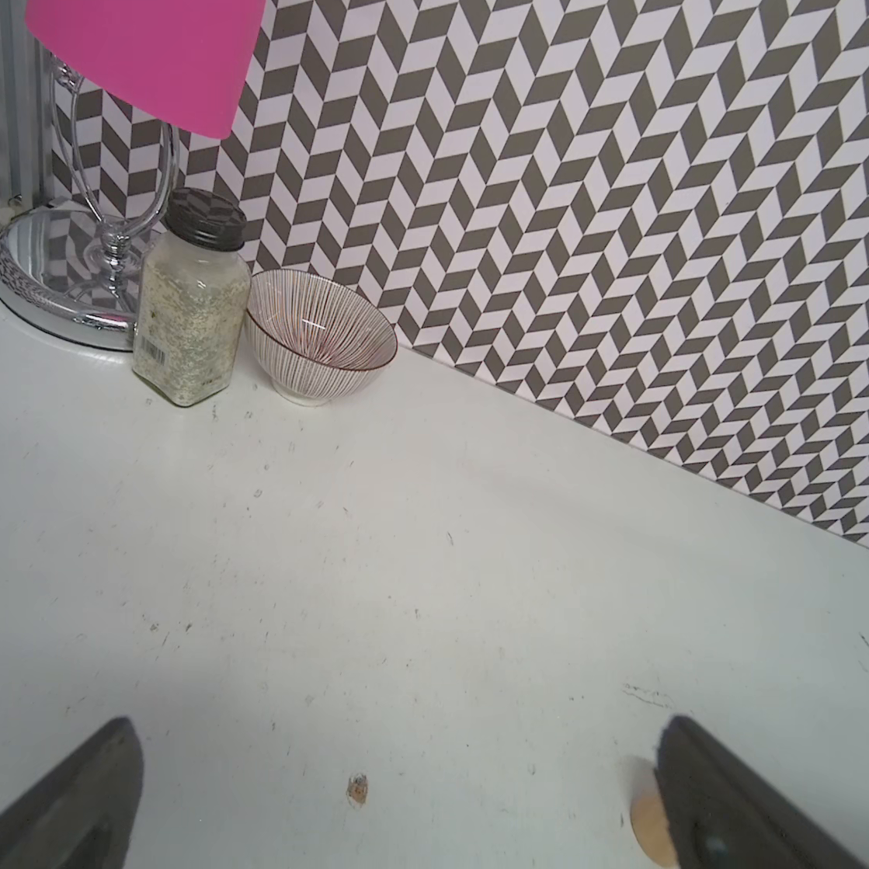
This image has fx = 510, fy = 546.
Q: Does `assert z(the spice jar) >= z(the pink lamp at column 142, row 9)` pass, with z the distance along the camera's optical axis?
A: yes
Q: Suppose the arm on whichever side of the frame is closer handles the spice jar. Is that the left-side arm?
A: yes
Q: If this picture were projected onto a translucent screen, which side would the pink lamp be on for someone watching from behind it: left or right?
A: right
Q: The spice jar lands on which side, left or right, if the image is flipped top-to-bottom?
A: left
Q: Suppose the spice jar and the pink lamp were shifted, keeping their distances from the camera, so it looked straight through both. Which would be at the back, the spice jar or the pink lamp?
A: the spice jar
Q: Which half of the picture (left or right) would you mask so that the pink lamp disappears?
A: left
